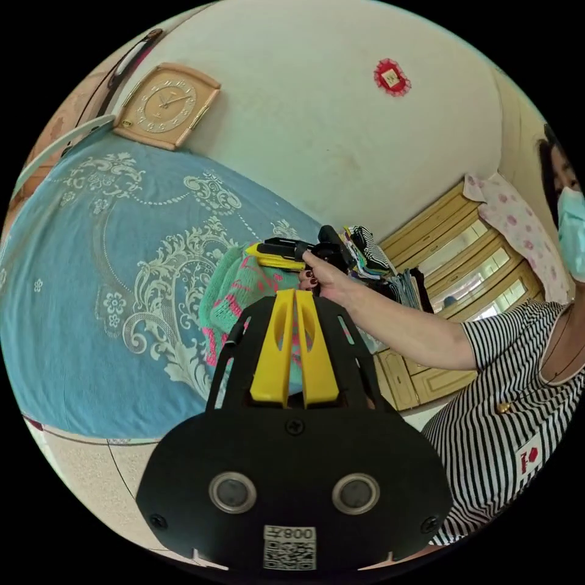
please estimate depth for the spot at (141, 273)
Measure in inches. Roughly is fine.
10 in from the camera.
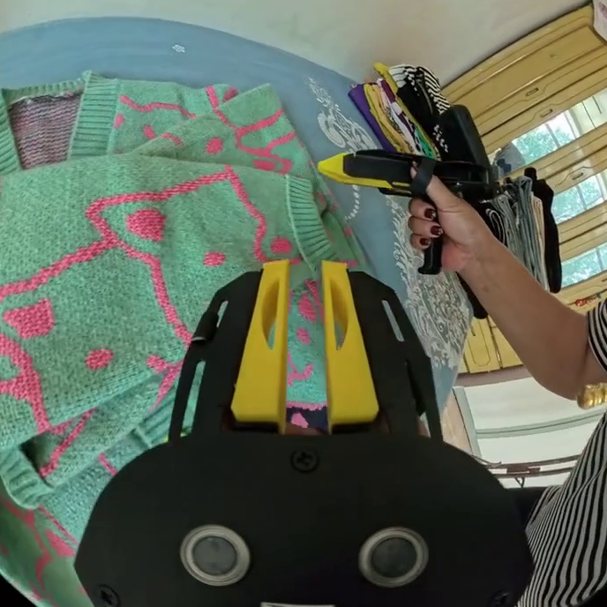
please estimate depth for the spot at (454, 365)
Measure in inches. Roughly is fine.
23 in from the camera.
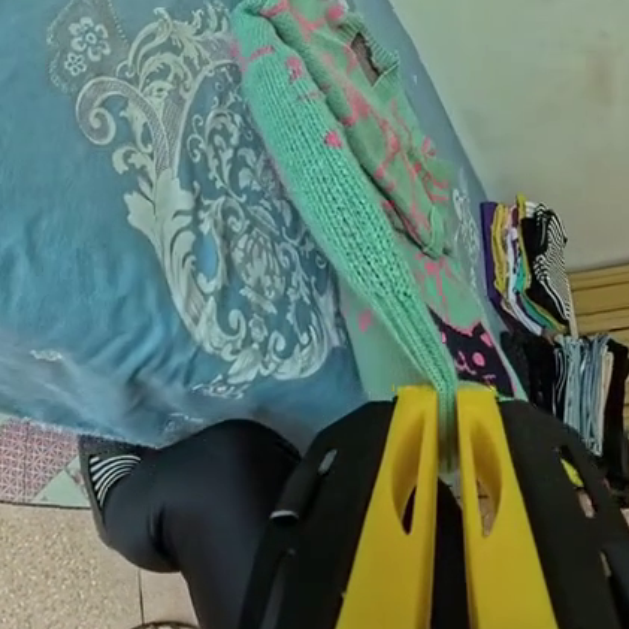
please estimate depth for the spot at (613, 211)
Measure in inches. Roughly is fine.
66 in from the camera.
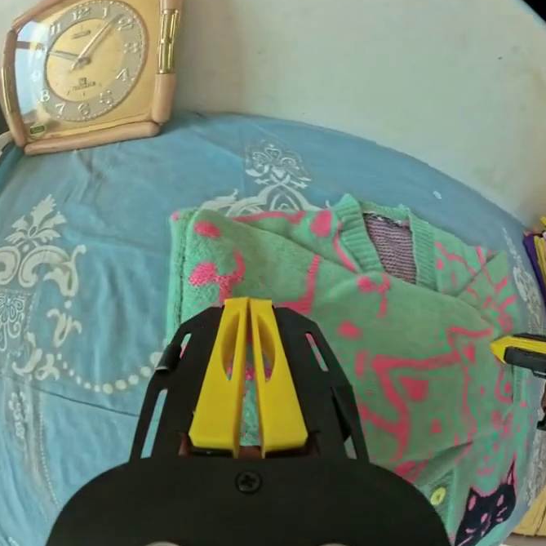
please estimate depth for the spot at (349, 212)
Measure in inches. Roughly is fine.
14 in from the camera.
